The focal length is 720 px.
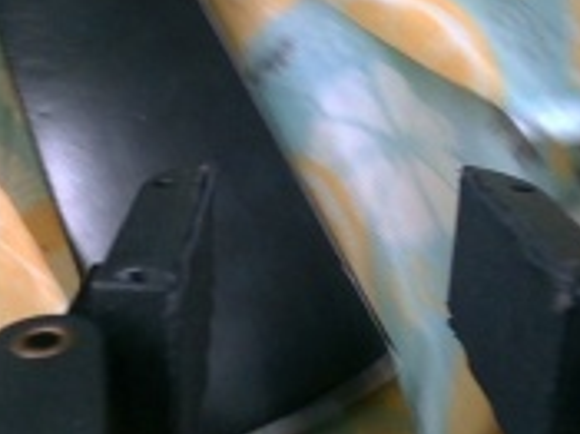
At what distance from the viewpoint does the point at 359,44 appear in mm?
193

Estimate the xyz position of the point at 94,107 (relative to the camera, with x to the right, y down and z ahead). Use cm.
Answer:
(-4.8, -2.7, 17.2)

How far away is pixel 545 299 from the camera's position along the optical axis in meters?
0.077

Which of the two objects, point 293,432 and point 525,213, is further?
point 293,432

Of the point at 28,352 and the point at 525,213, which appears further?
the point at 525,213

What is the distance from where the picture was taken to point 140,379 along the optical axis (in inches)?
2.93

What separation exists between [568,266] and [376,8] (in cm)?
13.0

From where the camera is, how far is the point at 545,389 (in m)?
0.078

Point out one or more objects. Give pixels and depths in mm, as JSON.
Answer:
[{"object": "box", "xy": [111, 51], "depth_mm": 178}, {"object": "bag", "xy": [561, 21], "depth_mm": 203}]

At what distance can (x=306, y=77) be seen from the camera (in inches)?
7.49

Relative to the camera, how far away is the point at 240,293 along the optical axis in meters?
0.155

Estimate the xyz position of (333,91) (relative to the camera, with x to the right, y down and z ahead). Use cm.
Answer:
(1.1, -3.3, 18.8)

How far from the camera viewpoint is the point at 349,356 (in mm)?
152

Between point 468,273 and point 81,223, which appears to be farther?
point 81,223

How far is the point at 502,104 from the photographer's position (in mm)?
184

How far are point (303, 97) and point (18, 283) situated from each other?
8.5cm

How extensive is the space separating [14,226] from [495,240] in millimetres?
126

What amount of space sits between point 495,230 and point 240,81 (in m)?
0.099
